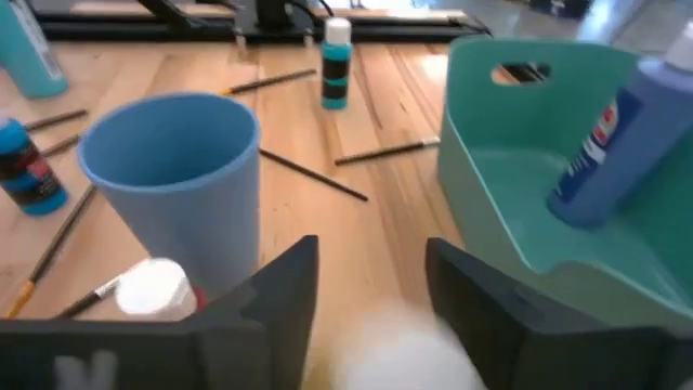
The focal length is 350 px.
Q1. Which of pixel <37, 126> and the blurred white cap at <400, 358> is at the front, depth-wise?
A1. the blurred white cap at <400, 358>

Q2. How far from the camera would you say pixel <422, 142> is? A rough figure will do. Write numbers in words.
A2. three hundred ninety-two millimetres

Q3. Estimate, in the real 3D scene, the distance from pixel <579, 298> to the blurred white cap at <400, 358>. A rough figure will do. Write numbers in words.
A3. one hundred thirteen millimetres

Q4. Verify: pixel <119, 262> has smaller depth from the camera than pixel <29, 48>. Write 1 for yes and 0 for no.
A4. 1

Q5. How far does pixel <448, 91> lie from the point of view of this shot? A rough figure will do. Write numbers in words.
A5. three hundred eighteen millimetres

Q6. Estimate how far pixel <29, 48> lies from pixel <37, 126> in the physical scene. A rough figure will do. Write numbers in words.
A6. eighty-nine millimetres

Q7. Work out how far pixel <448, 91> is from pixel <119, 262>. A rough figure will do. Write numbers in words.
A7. three hundred seven millimetres

